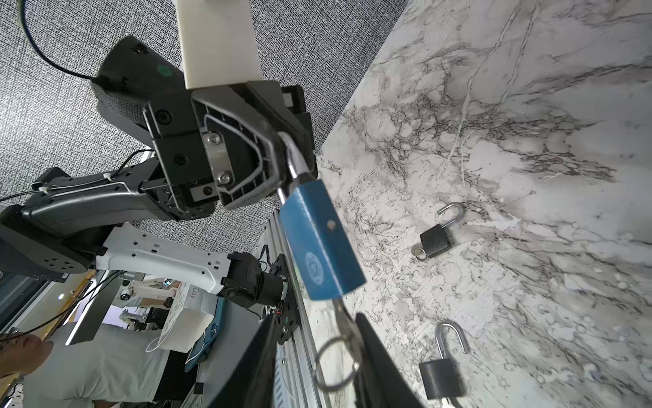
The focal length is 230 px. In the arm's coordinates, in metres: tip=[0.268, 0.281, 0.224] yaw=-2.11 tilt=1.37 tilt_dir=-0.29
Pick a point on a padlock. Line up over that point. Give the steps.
Padlock: pixel (435, 242)
Spot straight below the gripper: (511, 379)
Gap right in the picture ≈ -0.008 m
Gap up in the picture ≈ 0.124 m
Picture right, in the arm's axes = (cos(yaw), sin(yaw)) = (cos(-2.11), sin(-2.11)) = (-0.513, -0.858)
Picture up, in the arm's axes = (-sin(yaw), cos(yaw)) = (0.858, -0.513)
Move = gap right * picture right + gap up * picture up = -0.008 * (-0.513, -0.858) + 0.124 * (0.858, -0.513) = (0.110, -0.057) m
New position = tip + move = (0.268, 0.281) + (0.110, -0.057) = (0.378, 0.224) m
Distance to move = sqrt(0.110^2 + (-0.057)^2) = 0.124 m
Lined up before the move (within 0.02 m)? 0.124 >= 0.02, so no
